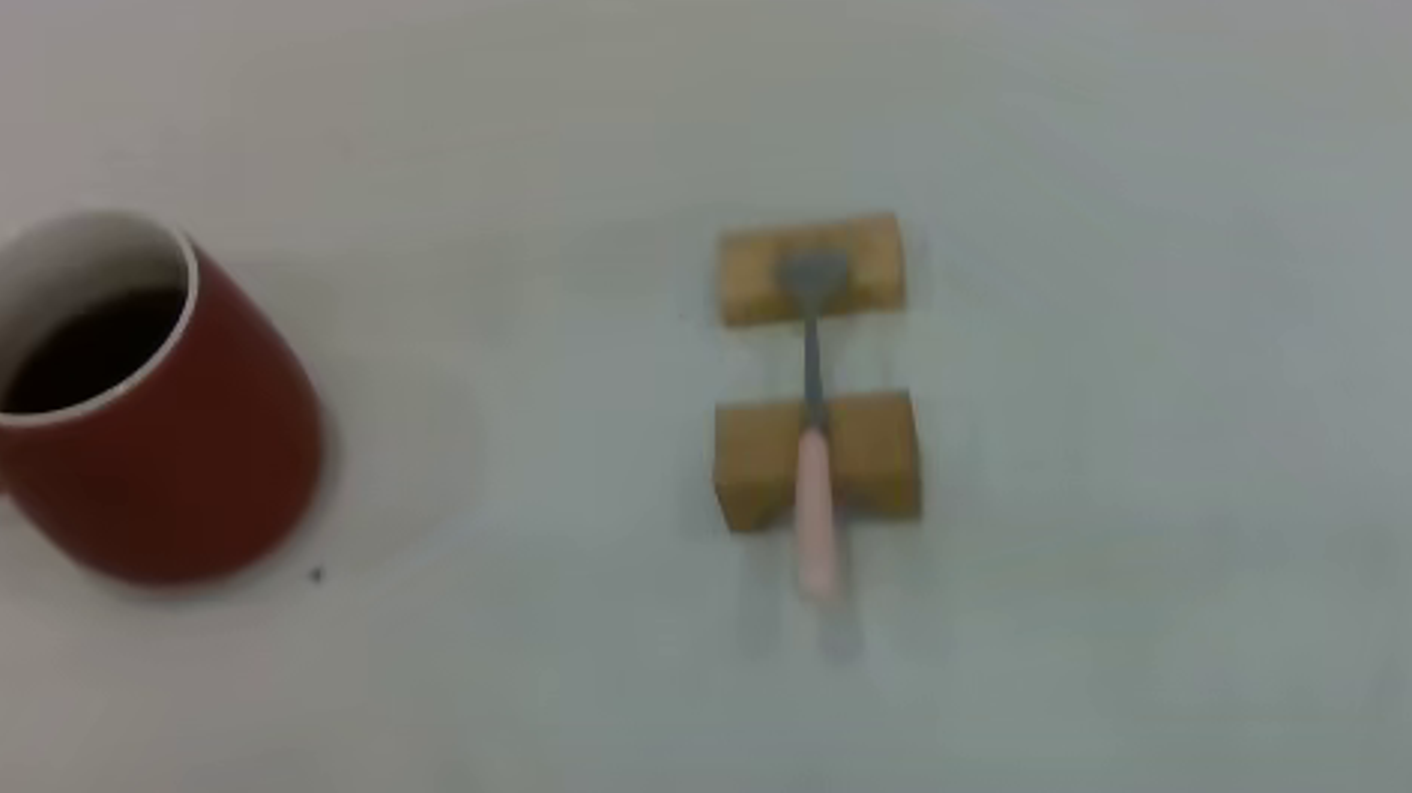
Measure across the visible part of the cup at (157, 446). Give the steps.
True size ≈ 11.1 cm
Endpoints: (157, 222), (157, 585)
Apparent size = 585 - 222 = 363 px
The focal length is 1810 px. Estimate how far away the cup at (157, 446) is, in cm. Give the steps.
Depth = focal length * true size / apparent size = 1810 * 11.1 / 363 = 55.3 cm
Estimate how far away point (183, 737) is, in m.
0.559
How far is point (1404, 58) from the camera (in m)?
0.664
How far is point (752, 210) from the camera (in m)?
0.649
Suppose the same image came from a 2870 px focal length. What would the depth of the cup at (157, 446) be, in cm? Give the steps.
Depth = focal length * true size / apparent size = 2870 * 11.1 / 363 = 87.8 cm
